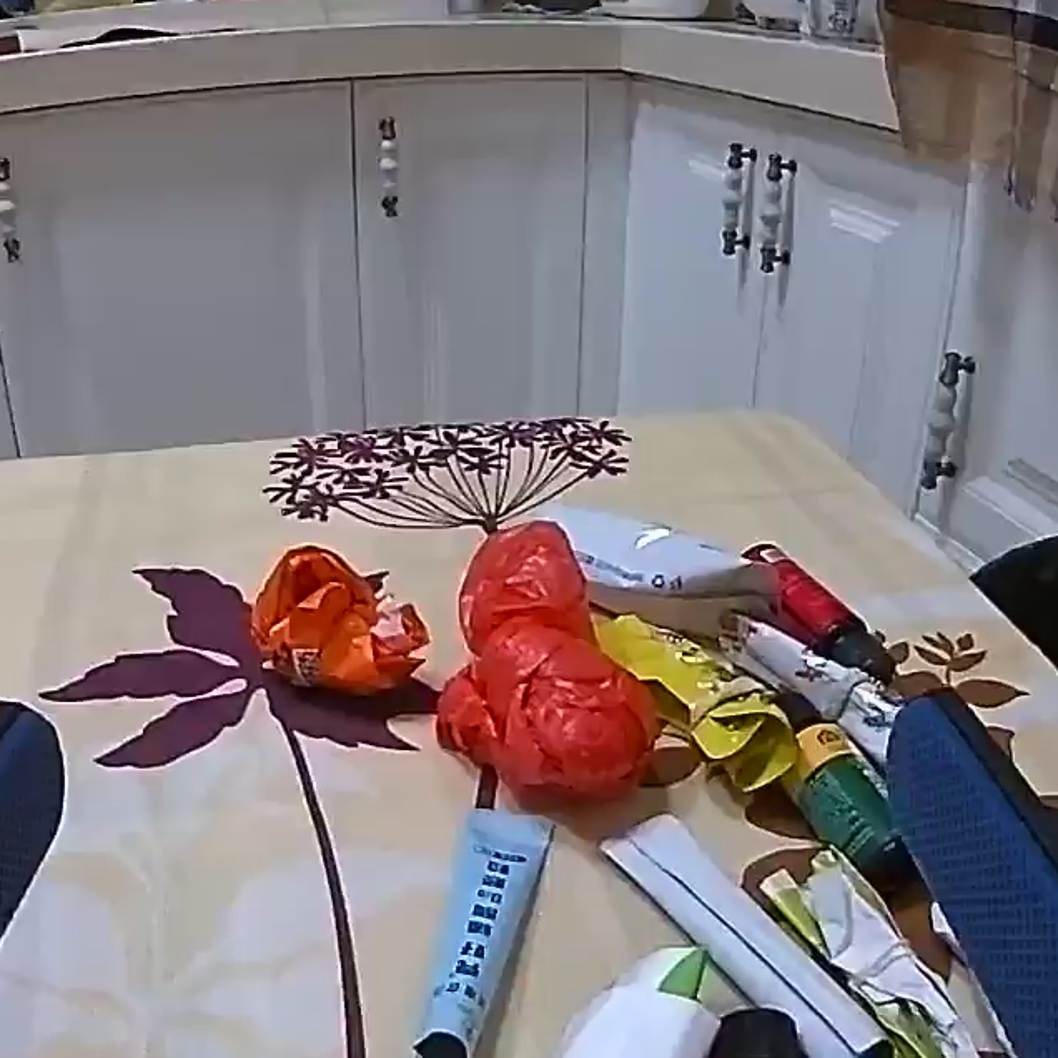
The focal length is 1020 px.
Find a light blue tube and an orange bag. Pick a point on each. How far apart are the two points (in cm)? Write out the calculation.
Light blue tube: at (506, 847), depth ≈ 25.7 cm
Orange bag: at (321, 629), depth ≈ 31.1 cm
Gap in the image plane ≈ 7.4 cm
Depth gap = 31.1 - 25.7 = 5.4 cm
Total distance = √(gap in the image plane² + depth gap²) = √(7.4² + 5.4²) = 9.2 cm
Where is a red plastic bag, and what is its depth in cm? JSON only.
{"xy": [543, 704], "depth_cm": 26.4}
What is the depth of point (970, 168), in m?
0.722
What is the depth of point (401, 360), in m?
1.291
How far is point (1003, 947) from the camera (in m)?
0.078
